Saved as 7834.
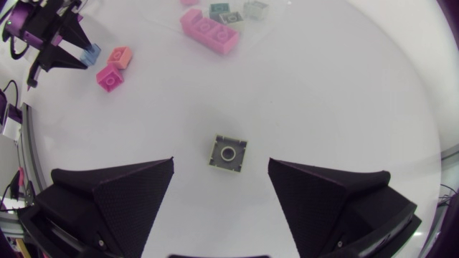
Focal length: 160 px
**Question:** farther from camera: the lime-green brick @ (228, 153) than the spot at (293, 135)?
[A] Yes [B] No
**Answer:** B

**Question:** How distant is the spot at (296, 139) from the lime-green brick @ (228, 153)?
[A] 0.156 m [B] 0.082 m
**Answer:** B

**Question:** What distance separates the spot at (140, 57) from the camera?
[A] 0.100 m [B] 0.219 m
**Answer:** B

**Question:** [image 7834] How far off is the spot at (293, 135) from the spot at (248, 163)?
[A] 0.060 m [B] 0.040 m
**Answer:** A

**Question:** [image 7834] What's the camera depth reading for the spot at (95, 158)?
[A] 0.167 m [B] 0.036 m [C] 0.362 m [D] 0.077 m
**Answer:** A

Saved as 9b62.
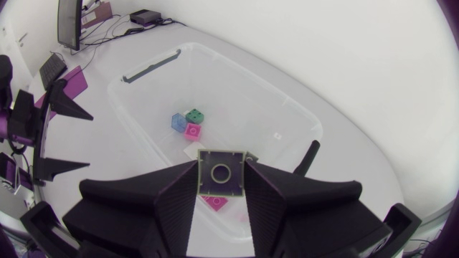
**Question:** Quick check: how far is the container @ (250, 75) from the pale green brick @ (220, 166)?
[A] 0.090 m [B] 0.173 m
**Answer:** B

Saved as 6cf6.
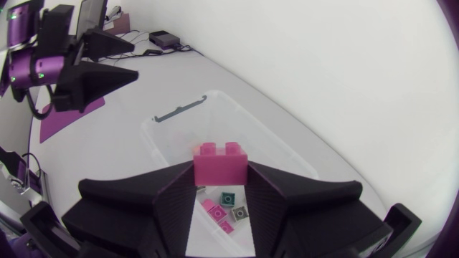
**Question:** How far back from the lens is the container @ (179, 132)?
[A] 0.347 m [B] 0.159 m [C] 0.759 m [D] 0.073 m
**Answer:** A

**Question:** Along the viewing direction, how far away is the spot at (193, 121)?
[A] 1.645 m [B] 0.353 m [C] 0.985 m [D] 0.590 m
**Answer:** B

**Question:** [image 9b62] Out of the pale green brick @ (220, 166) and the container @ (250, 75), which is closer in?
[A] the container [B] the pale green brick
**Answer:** B

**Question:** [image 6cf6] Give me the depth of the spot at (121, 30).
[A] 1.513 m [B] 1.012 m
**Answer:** A

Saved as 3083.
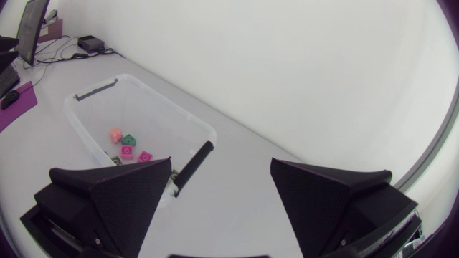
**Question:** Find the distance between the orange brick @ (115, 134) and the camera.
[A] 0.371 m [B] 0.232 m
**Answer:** A

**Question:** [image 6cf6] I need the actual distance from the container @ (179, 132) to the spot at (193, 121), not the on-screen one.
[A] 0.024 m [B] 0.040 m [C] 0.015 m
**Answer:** B

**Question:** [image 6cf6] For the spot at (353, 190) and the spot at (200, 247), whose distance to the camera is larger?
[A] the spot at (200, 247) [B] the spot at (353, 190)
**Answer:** A

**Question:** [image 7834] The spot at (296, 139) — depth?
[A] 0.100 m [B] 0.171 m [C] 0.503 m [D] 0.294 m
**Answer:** B

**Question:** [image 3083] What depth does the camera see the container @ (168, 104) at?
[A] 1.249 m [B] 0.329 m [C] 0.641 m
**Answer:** B

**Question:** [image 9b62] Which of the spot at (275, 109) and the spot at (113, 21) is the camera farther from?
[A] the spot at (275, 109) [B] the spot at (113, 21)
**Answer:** B

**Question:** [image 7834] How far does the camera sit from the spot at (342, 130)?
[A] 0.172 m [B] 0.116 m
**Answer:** A

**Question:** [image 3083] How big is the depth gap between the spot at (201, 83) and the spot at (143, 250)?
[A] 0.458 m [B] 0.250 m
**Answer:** A

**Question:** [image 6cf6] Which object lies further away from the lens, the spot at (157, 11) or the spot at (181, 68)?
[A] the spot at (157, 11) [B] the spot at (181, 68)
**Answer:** A

